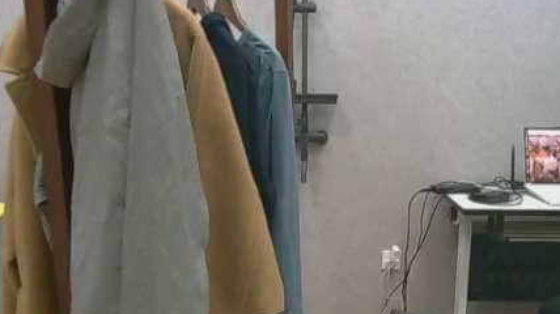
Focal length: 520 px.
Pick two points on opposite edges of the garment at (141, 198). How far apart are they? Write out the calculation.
Physical span ≈ 16.7 cm
Endpoints: (71, 203), (202, 195)
Span in pixels = √((202 − 71)² + (203 − 195)²) = 131 px
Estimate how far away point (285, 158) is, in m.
0.96
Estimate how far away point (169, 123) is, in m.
0.55
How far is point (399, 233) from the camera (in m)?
2.31
